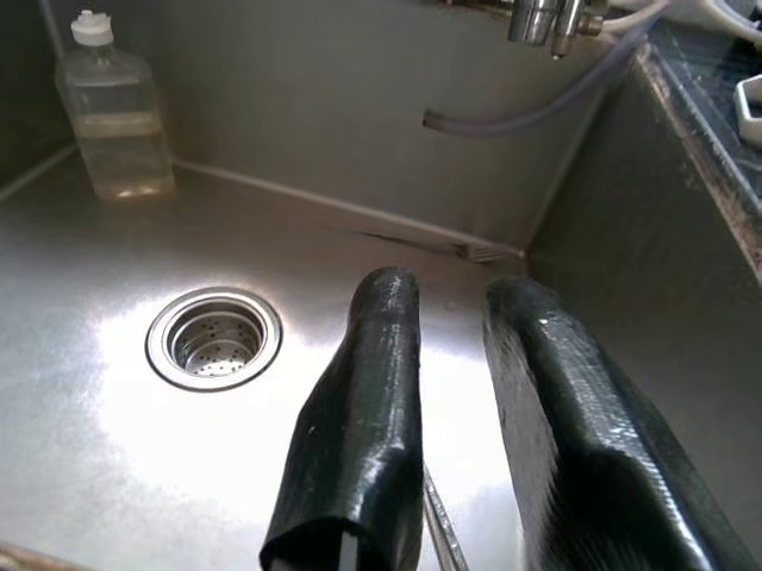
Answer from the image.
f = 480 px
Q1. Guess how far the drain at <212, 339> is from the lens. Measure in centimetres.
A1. ~41.7 cm

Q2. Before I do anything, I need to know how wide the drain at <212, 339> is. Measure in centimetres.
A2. ~10.8 cm

